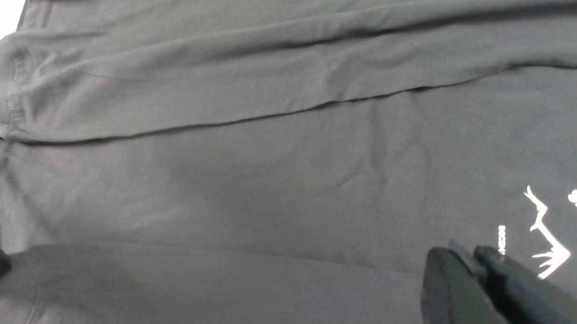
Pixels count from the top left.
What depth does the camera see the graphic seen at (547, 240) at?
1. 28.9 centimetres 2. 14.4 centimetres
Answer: 1
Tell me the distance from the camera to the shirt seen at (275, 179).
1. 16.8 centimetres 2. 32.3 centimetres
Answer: 2
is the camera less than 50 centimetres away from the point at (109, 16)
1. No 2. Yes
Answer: 2
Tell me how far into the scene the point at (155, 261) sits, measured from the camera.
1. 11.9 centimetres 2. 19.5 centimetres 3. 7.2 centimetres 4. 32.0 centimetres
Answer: 4
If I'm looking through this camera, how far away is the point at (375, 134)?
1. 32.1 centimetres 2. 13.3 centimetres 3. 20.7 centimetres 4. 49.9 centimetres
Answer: 1
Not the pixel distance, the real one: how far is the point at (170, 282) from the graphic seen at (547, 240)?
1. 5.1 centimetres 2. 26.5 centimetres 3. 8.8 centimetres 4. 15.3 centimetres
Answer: 2
